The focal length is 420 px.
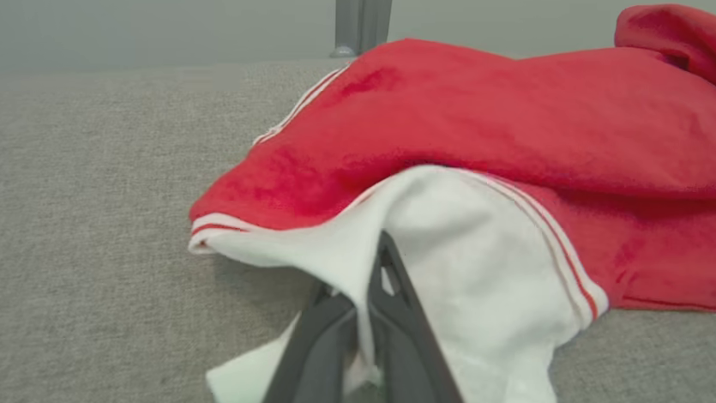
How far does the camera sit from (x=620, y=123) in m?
0.178

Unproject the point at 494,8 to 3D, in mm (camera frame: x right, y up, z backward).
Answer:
(198, 279, -614)

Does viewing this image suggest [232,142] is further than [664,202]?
Yes

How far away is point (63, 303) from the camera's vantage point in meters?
0.141

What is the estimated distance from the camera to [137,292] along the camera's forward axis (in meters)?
0.146

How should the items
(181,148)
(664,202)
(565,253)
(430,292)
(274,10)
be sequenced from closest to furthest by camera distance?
(430,292), (565,253), (664,202), (181,148), (274,10)

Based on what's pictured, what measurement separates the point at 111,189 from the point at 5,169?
5.8cm

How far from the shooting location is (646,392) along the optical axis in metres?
0.133

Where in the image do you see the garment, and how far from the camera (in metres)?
(572, 148), 0.163 metres

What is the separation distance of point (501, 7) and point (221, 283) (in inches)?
24.20

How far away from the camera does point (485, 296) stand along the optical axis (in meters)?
0.128

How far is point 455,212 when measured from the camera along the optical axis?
12.9 centimetres

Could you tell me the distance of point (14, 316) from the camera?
0.449 ft

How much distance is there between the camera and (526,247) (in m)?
0.136

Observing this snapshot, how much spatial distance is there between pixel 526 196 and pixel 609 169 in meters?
0.040

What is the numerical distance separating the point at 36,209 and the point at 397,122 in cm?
15.6

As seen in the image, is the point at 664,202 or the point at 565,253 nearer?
the point at 565,253

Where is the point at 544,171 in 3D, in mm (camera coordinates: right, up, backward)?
(70, 11, -159)
